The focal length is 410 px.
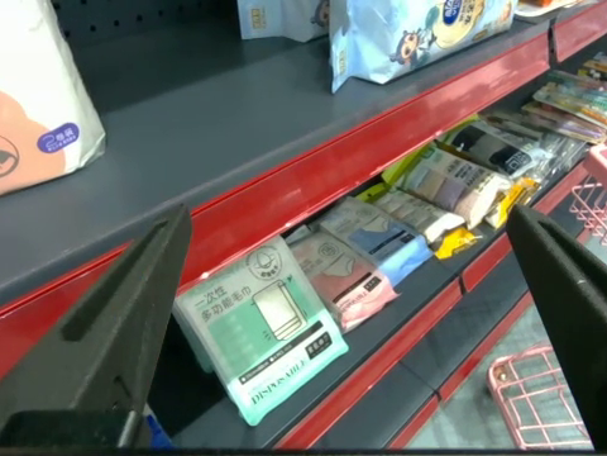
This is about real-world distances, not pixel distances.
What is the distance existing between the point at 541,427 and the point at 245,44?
1.061 meters

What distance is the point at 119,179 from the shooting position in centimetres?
25.9

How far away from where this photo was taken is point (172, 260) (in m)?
0.114

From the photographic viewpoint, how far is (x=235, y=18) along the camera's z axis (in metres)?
0.491

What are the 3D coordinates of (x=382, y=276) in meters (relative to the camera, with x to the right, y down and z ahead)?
(0.132, 0.083, 0.675)

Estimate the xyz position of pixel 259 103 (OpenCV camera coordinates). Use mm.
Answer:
(-34, -97, 325)

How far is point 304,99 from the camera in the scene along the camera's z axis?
325mm

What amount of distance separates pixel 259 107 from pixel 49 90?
13.8cm

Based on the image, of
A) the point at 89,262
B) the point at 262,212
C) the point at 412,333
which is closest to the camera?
the point at 89,262

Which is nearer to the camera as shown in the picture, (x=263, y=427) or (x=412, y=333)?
(x=263, y=427)

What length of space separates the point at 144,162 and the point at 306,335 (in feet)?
1.271

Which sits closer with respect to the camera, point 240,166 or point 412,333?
point 240,166

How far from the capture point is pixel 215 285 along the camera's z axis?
57.1cm

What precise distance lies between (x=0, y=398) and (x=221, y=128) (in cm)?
25.0

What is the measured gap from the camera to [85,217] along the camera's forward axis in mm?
234

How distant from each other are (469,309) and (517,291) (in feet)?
0.527

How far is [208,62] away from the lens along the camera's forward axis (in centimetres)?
39.2

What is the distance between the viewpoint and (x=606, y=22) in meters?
0.521

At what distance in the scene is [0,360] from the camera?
0.663 ft

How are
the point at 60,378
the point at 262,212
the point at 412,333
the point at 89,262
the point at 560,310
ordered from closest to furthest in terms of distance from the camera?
the point at 60,378 → the point at 560,310 → the point at 89,262 → the point at 262,212 → the point at 412,333

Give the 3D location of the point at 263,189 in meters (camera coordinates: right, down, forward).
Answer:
(-0.025, -0.024, 0.263)

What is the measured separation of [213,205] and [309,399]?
0.416m

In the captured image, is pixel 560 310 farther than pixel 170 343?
No
